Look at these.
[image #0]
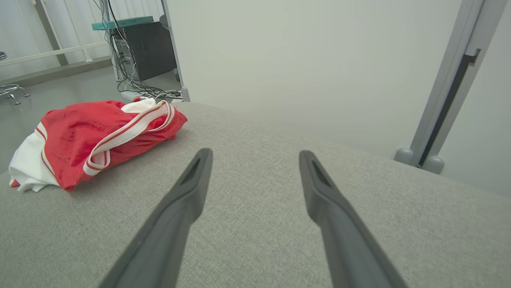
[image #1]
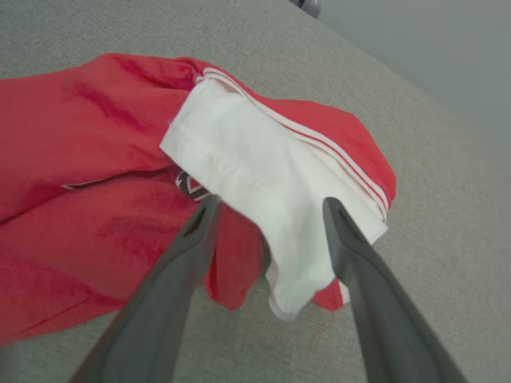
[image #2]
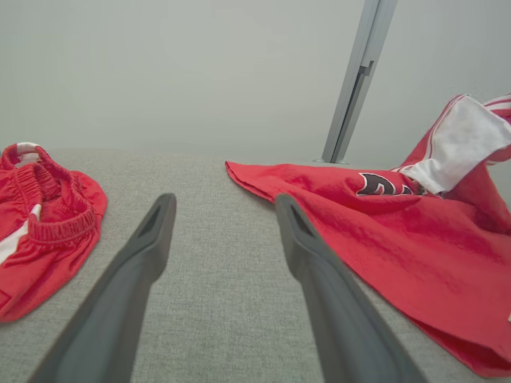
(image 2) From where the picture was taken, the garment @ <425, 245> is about 27 cm away.
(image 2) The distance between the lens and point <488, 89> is 67 cm.
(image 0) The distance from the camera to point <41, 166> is 32 cm.
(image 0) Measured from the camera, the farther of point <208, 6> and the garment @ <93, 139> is point <208, 6>.
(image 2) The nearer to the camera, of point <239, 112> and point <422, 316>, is point <422, 316>.
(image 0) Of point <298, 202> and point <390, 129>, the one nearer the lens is point <298, 202>.
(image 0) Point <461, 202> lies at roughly 27 cm from the camera.
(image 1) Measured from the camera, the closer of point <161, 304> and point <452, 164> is point <161, 304>.
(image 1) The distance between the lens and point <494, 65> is 47 cm.
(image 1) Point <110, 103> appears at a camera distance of 15 cm.
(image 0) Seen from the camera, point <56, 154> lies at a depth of 30 cm.
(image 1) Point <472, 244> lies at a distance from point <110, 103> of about 34 cm.
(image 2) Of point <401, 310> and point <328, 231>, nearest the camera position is point <401, 310>.
